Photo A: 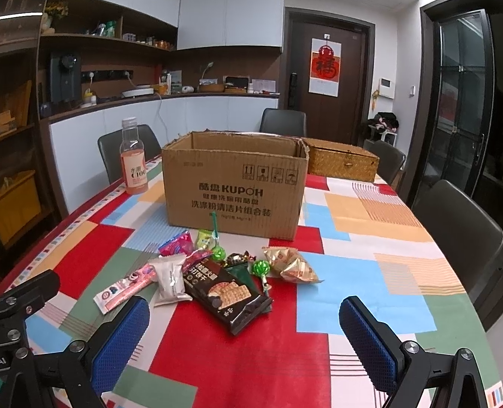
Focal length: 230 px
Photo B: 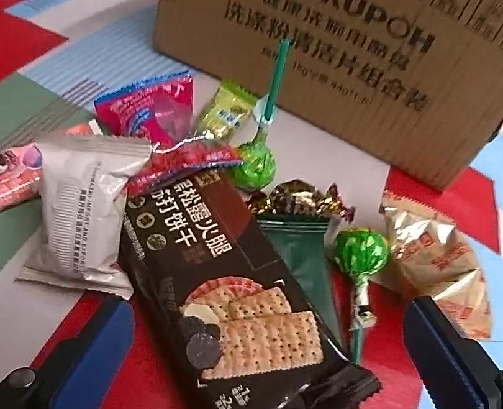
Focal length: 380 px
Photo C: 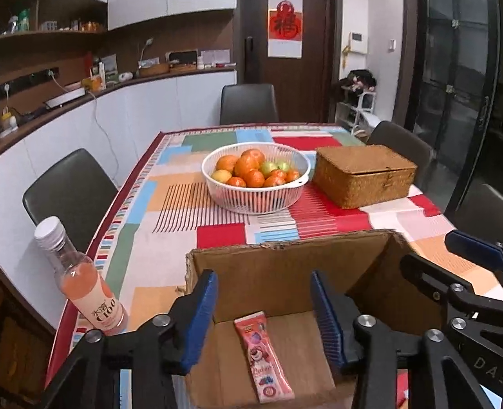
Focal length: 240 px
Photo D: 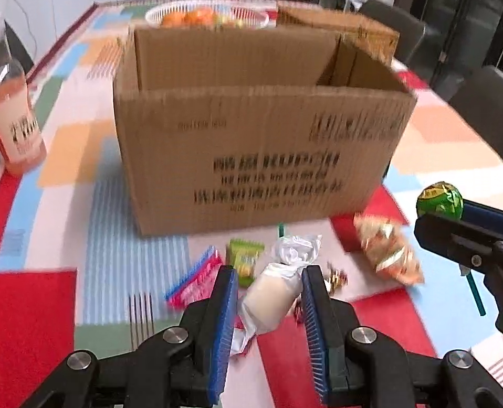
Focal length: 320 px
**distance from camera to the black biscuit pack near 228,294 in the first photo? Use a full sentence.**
The black biscuit pack near 228,294 in the first photo lies at roughly 253 millimetres from the camera.

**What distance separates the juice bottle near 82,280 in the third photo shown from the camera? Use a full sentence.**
The distance between the lens and the juice bottle near 82,280 in the third photo shown is 230 millimetres.

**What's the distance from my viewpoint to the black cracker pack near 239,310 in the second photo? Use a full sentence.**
Along the camera's viewing axis, the black cracker pack near 239,310 in the second photo is 132 millimetres out.

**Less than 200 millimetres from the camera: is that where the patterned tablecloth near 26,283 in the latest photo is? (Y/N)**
N

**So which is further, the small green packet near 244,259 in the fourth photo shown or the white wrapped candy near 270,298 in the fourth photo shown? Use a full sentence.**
Between the small green packet near 244,259 in the fourth photo shown and the white wrapped candy near 270,298 in the fourth photo shown, the object deeper in the scene is the small green packet.

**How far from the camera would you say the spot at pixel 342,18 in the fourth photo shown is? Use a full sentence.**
The spot at pixel 342,18 in the fourth photo shown has a depth from the camera of 615 millimetres.

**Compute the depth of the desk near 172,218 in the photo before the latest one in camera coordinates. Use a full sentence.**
Along the camera's viewing axis, the desk near 172,218 in the photo before the latest one is 516 millimetres out.

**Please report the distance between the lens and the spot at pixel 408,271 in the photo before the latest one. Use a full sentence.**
The depth of the spot at pixel 408,271 in the photo before the latest one is 122 millimetres.

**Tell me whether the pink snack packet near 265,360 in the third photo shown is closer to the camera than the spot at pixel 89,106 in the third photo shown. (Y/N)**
Y

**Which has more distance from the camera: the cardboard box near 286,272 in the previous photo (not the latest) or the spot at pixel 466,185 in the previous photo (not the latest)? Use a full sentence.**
Between the spot at pixel 466,185 in the previous photo (not the latest) and the cardboard box near 286,272 in the previous photo (not the latest), the greater distance from the camera belongs to the spot at pixel 466,185 in the previous photo (not the latest).

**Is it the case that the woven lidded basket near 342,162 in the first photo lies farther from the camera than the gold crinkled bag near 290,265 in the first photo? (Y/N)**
Y

